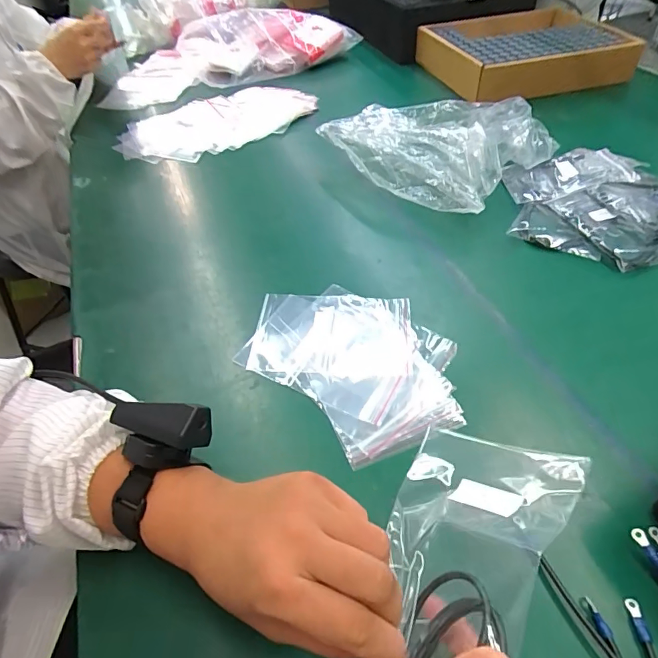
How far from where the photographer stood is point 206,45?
1.130m

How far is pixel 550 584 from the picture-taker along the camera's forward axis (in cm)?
32.0

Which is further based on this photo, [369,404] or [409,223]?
[409,223]

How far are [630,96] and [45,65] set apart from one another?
1151 millimetres

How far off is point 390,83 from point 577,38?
39.5 centimetres

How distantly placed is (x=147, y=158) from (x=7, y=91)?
277 mm

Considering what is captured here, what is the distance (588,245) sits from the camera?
0.586 meters

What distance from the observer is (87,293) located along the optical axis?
1.841 feet

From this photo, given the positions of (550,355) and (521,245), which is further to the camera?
(521,245)

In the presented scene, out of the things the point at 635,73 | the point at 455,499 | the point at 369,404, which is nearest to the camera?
the point at 455,499

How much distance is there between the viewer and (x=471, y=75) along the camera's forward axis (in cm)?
99.8

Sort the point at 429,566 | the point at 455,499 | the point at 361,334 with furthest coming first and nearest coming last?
1. the point at 361,334
2. the point at 455,499
3. the point at 429,566

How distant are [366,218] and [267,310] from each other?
0.816 feet

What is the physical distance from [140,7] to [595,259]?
1.359m

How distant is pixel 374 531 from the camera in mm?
253

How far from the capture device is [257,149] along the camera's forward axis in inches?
32.41

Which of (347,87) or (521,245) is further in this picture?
(347,87)

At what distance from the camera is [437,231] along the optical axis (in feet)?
2.058

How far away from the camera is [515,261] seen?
0.581 m

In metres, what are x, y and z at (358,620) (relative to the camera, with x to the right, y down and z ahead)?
(0.015, 0.146, 0.221)

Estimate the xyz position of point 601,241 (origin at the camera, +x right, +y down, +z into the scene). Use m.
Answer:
(0.361, -0.116, 0.588)

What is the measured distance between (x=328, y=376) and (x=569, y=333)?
277mm

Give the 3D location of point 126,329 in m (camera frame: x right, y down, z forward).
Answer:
(-0.236, 0.000, 0.519)
